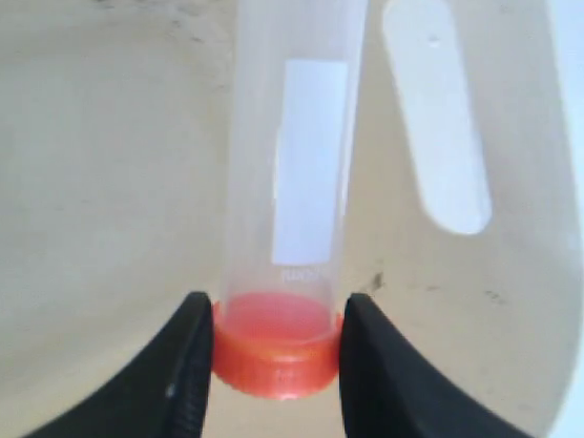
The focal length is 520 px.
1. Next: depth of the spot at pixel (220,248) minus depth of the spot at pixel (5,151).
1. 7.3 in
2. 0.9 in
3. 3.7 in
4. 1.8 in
4
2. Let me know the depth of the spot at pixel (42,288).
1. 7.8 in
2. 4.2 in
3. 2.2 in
1
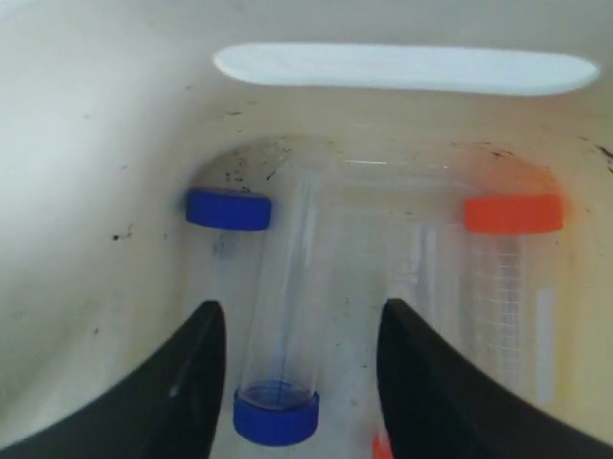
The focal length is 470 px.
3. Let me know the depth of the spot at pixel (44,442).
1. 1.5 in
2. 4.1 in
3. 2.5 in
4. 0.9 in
3
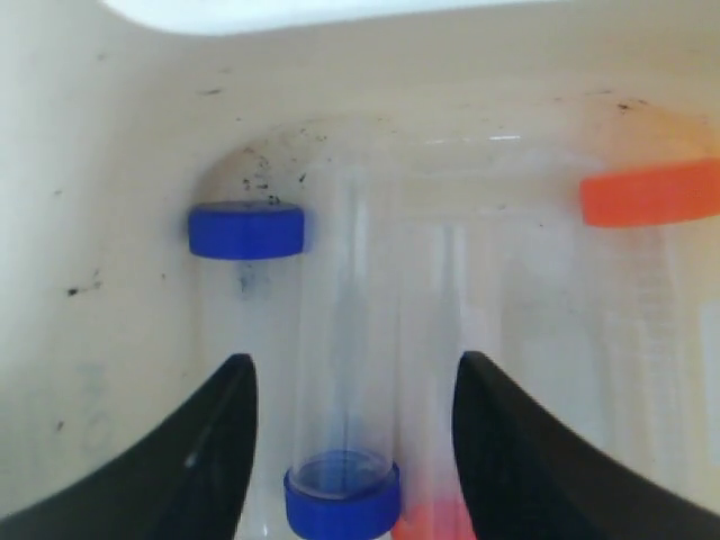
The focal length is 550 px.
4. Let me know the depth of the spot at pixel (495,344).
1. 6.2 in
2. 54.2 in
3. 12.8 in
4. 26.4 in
1
